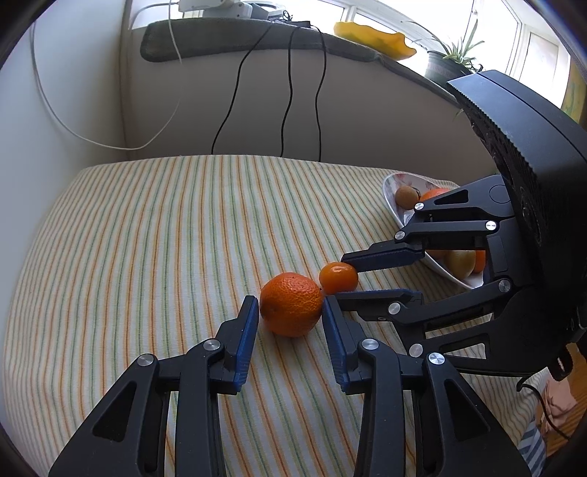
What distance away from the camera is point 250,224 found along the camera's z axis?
18.5 centimetres

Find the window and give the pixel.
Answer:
[421, 22]

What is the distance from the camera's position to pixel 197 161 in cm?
23.0

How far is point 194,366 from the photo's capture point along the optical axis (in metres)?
0.07

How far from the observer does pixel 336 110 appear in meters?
0.38

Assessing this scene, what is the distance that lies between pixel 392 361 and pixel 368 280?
0.360ft

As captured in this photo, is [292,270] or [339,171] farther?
[339,171]

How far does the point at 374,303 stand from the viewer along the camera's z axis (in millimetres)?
120

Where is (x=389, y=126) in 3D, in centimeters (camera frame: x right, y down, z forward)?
(23.1, -26.6, 42.7)

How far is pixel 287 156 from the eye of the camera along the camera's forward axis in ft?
1.44

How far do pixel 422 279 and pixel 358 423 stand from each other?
0.472ft

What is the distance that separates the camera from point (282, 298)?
118mm

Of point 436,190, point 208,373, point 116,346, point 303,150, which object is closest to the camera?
point 208,373

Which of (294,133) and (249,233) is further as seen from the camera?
(294,133)

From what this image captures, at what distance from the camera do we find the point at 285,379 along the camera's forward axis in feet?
0.36

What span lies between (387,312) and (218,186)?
0.18 meters

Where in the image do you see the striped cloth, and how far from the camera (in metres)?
(165,239), 0.155 metres

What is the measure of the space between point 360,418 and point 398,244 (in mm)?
112

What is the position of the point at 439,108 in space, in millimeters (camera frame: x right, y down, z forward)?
(380, -339, 396)
